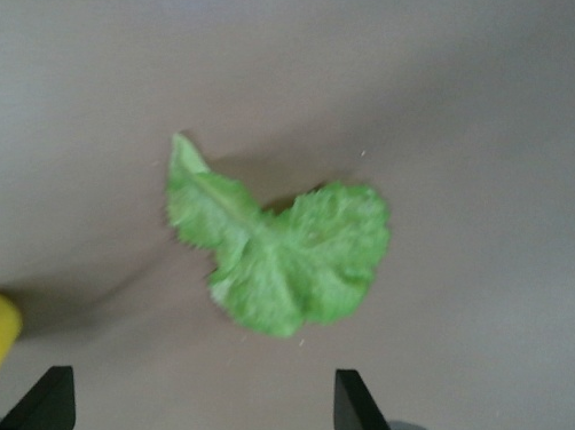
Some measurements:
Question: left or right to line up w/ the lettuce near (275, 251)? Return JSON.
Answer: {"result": "right"}

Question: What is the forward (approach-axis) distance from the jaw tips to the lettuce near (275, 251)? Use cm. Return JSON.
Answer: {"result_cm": 13.2}

